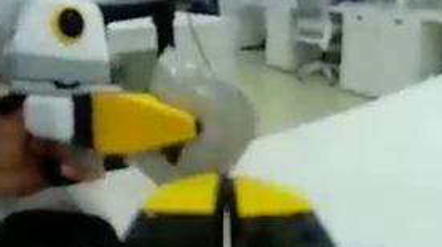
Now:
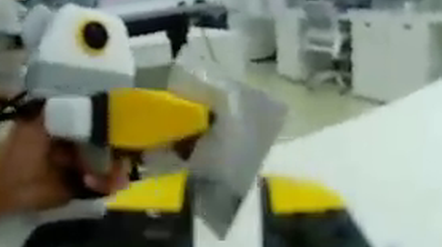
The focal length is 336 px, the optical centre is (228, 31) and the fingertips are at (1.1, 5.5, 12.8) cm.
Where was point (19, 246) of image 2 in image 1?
out of view
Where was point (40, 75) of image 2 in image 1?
[15, 66]
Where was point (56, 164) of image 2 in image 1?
[32, 152]
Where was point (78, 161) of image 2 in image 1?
[56, 151]
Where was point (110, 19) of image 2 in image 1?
[88, 7]
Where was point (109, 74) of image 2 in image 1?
[85, 63]
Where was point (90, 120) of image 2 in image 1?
[72, 121]
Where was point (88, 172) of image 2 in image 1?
[65, 162]
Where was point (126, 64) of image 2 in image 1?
[103, 53]
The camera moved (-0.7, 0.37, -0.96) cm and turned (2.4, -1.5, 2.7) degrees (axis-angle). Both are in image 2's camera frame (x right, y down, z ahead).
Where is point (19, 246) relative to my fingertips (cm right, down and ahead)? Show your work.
In image 1: out of view, so can't triangulate
Estimated depth ≈ 19.2 cm
Right of the camera ≈ -17.1 cm
Down from the camera ≈ 17.6 cm
From the fingertips = (right, down, depth) - fingertips = (-17.1, 17.6, 19.2) - (1.1, 5.5, 12.8) = (-18.2, 12.1, 6.4) cm
Would the fingertips close on that exact spot? no
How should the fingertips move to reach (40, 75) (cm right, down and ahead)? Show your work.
In image 1: (15, 66)
Lens distortion: too large to triangulate
Estimated depth ≈ 20.2 cm
Right of the camera ≈ -12.8 cm
Down from the camera ≈ 3.0 cm
From the fingertips = (right, down, depth) - fingertips = (-12.8, 3.0, 20.2) - (1.1, 5.5, 12.8) = (-13.9, -2.5, 7.4) cm
Would the fingertips close on that exact spot? no
